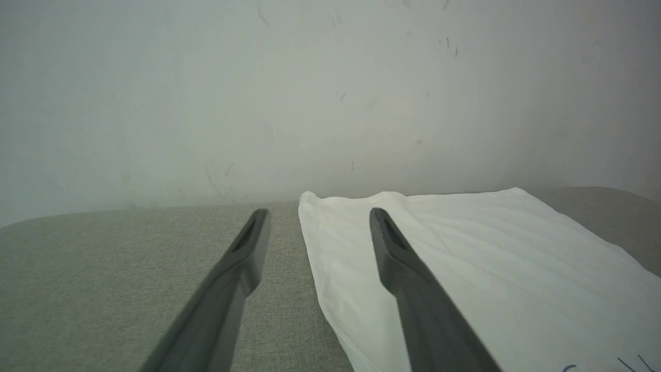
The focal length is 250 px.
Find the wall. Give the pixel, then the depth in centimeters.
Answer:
(330, 104), 42.0 centimeters

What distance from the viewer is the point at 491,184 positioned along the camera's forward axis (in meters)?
0.554

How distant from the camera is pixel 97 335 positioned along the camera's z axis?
0.183m

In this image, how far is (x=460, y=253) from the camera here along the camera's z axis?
0.266 m

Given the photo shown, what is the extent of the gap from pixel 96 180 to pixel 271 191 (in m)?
0.311

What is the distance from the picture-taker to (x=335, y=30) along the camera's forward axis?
1.194ft

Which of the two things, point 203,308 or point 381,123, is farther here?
point 381,123

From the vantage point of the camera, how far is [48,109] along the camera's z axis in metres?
0.368

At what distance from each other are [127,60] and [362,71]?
0.346m

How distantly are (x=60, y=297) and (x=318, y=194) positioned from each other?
384 millimetres

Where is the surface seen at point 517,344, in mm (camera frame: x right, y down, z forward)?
(141, 110, 182)

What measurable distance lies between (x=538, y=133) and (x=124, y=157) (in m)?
0.781

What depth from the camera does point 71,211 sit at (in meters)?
0.465

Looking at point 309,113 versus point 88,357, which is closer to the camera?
point 88,357

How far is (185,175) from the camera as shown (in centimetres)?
45.9

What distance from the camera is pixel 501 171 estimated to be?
53.8cm

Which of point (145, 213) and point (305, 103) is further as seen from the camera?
point (305, 103)

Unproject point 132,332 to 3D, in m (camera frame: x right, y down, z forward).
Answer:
(-0.150, 0.104, 0.186)
